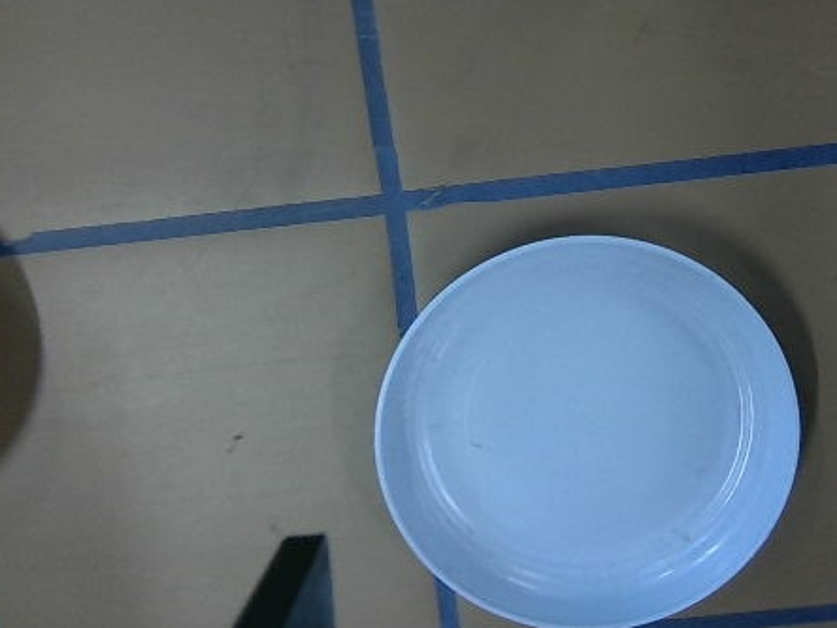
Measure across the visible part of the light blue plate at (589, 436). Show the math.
Real size: about 19.8 cm
Edge pixels: (376, 433), (798, 433)
Size in the image = 798 - 376 = 422 px
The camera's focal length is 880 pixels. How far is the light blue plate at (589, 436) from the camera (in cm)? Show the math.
Distance = focal length * real size / size in the image = 880 * 19.8 / 422 = 41.3 cm
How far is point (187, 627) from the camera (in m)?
0.458
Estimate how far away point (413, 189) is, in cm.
40.9
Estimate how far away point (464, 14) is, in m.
0.392
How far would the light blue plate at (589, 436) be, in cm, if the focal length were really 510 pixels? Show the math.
Distance = focal length * real size / size in the image = 510 * 19.8 / 422 = 23.9 cm
